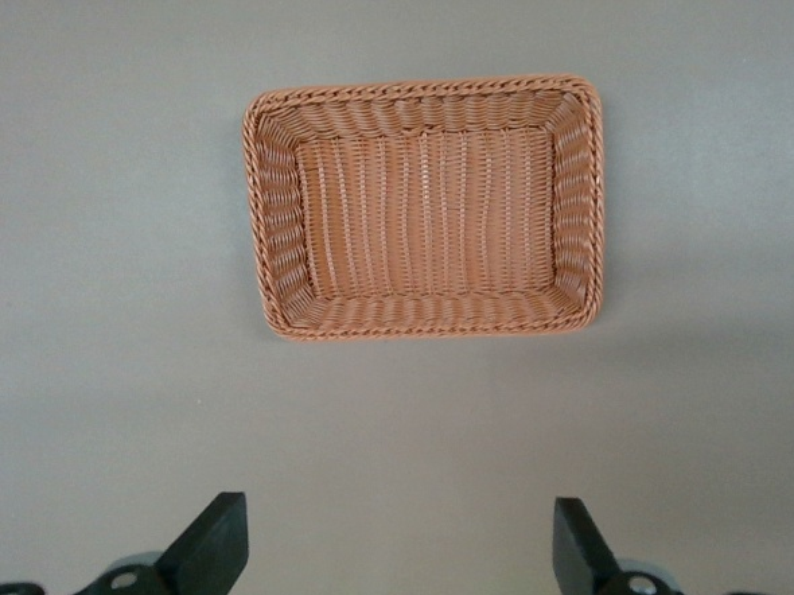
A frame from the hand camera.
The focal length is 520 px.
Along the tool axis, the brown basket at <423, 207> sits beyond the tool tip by 0.41 metres.
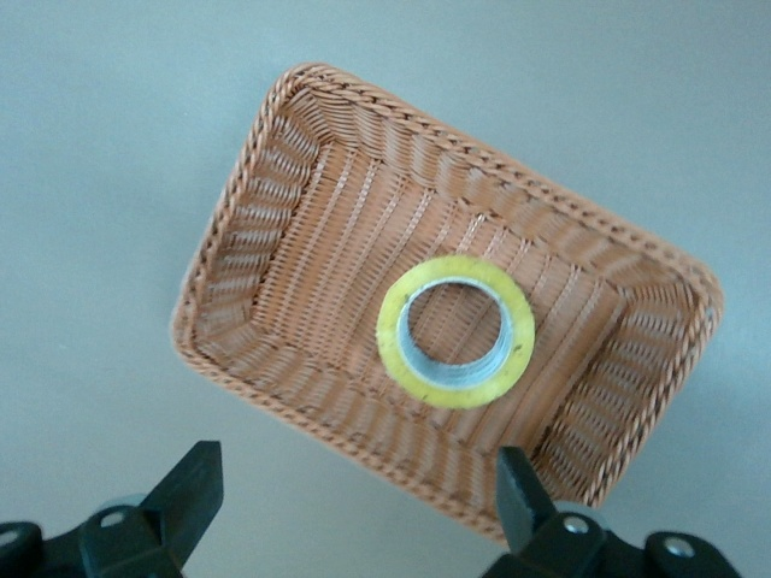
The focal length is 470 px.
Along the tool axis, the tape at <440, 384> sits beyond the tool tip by 0.18 metres.
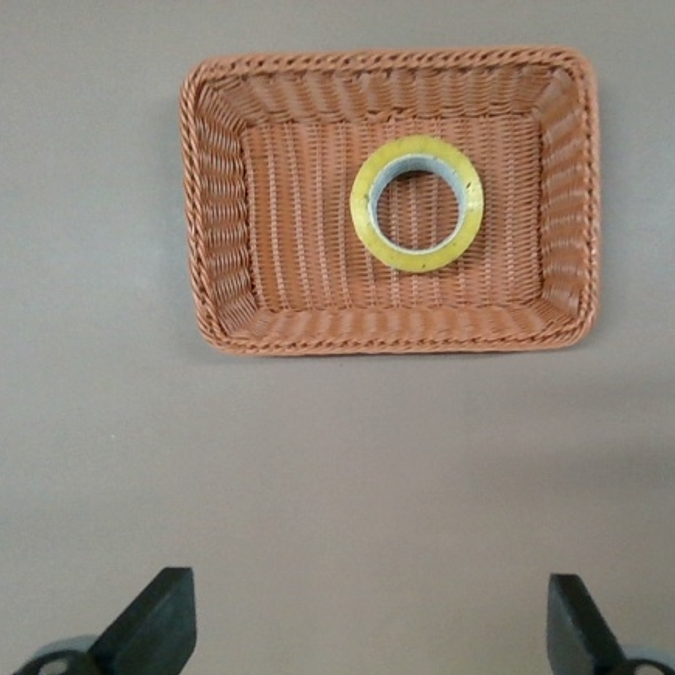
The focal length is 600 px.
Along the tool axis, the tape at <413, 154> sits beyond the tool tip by 0.36 metres.
